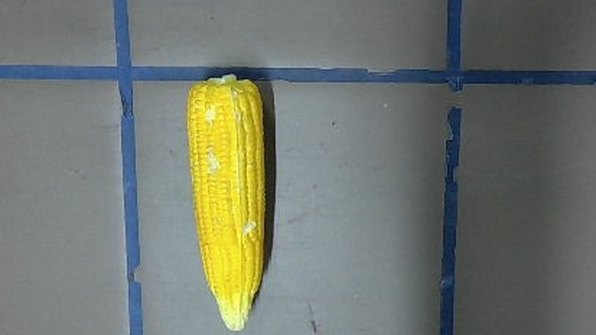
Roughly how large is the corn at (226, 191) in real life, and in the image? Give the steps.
Real span ≈ 16.0 cm
Opposite edges: (222, 77), (233, 329)
Span in the image = √((233 - 222)² + (329 - 77)²) = 252 px
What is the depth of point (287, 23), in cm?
41.2
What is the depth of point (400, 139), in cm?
42.7
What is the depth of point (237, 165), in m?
0.392
